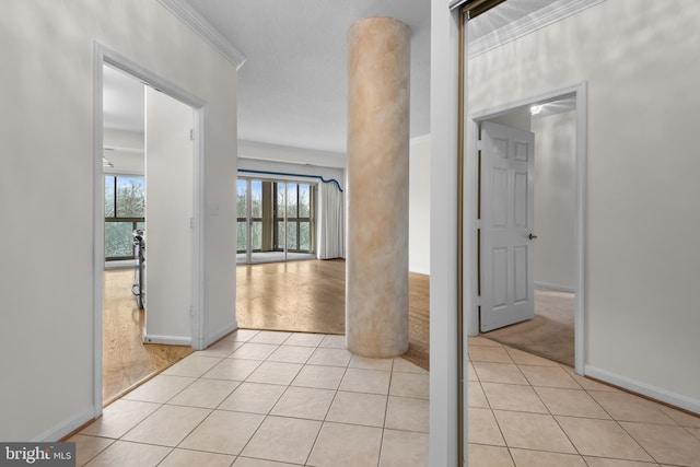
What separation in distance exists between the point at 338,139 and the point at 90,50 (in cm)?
565

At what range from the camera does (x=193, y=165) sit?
2.85 metres

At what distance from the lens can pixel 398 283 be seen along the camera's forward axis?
109 inches

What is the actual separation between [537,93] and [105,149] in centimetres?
759

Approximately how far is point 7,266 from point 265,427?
135 centimetres

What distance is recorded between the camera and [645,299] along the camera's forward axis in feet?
3.03

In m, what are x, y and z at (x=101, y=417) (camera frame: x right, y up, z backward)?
(-1.34, -0.99, -1.88)

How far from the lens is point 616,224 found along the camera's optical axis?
0.99 m

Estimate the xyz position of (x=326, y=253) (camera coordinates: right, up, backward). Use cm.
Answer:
(-59, -50, -885)

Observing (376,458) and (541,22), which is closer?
(541,22)

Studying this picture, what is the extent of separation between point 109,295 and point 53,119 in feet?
12.6

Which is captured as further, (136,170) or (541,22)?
(136,170)

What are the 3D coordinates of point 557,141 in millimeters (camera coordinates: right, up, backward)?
(680, 301, -1147)

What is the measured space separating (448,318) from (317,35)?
2.75m

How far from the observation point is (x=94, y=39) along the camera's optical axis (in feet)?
6.05

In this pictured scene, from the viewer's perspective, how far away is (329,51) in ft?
10.9

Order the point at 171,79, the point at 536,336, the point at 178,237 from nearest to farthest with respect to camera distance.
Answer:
the point at 536,336, the point at 171,79, the point at 178,237

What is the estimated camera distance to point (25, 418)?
1.51 m

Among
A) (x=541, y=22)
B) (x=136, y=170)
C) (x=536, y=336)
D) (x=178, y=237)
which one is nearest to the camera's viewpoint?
(x=541, y=22)

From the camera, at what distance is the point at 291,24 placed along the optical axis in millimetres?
2838

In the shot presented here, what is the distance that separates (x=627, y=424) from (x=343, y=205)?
27.3 ft

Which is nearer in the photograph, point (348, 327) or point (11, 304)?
point (11, 304)

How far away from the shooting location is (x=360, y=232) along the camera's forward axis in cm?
278
